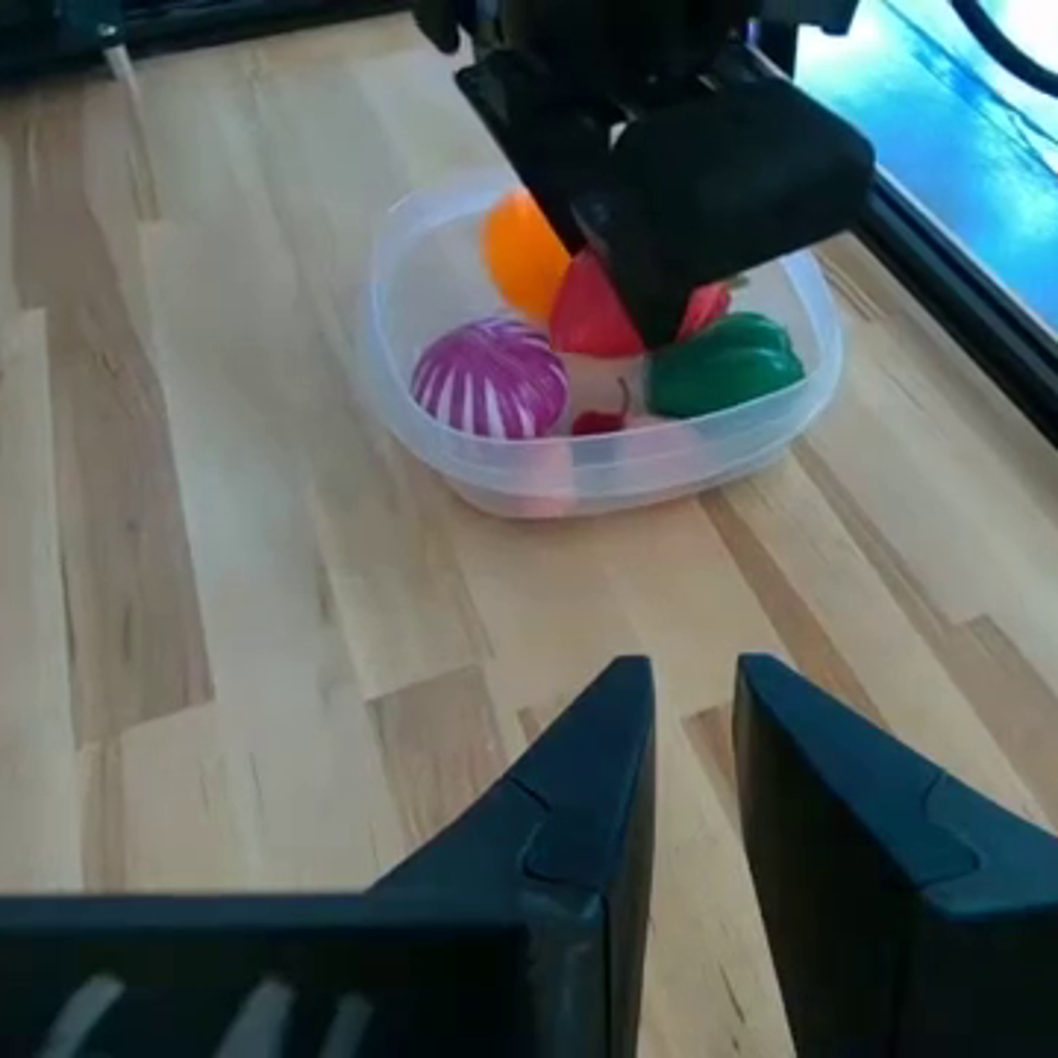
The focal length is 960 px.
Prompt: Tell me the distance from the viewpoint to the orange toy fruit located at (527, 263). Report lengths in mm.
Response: around 375 millimeters

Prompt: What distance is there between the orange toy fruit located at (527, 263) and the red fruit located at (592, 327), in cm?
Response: around 4.8 centimeters

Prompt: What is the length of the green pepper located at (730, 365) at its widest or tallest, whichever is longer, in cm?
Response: around 5.5 centimeters

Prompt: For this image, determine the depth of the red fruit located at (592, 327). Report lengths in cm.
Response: around 34.9 centimeters

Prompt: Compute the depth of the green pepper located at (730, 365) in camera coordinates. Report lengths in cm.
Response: around 34.1 centimeters

